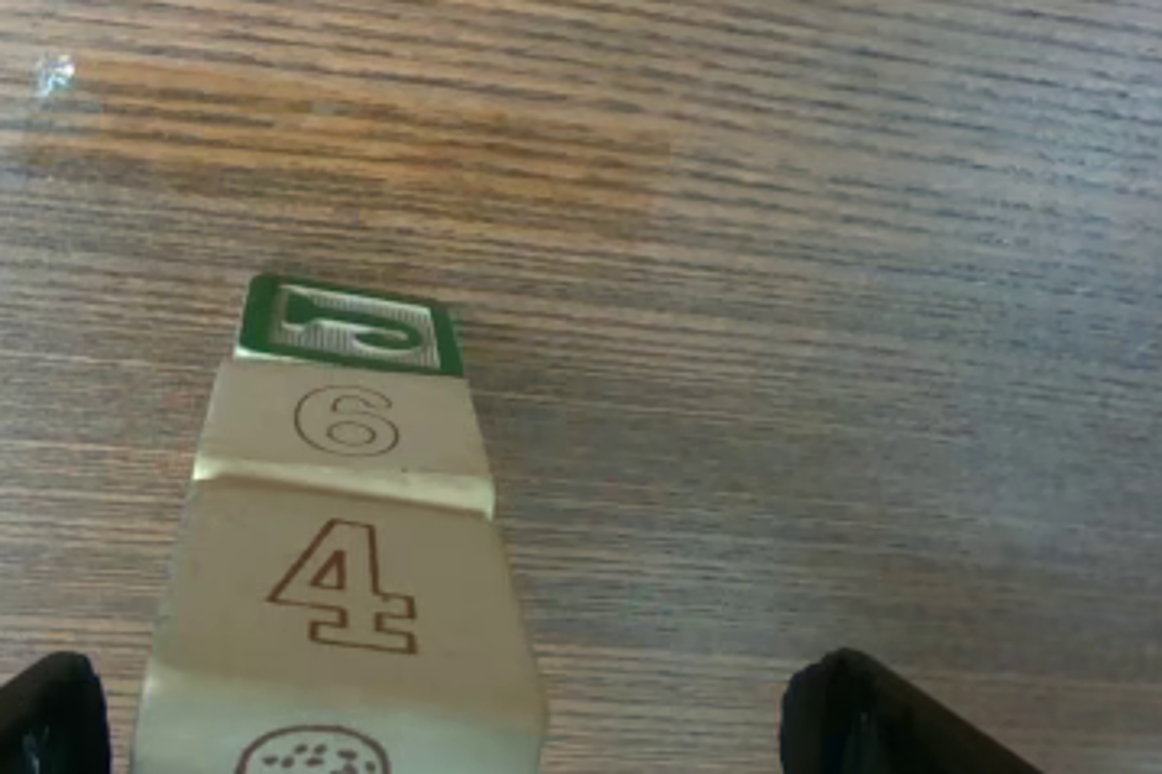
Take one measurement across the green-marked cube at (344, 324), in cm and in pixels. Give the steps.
Actual span ≈ 2.9 cm
Edge pixels: (244, 314), (453, 335)
Apparent span = √((453 − 244)² + (335 − 314)²) = 210 px
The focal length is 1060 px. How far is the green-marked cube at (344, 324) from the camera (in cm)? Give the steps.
Distance from the camera = focal length × actual span / apparent span = 1060 × 2.9 / 210 = 14.6 cm
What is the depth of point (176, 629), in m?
0.082
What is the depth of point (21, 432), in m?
0.163
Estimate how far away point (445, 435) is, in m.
0.117
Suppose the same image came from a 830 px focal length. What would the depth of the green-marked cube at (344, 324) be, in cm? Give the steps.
Distance from the camera = focal length × actual span / apparent span = 830 × 2.9 / 210 = 11.5 cm
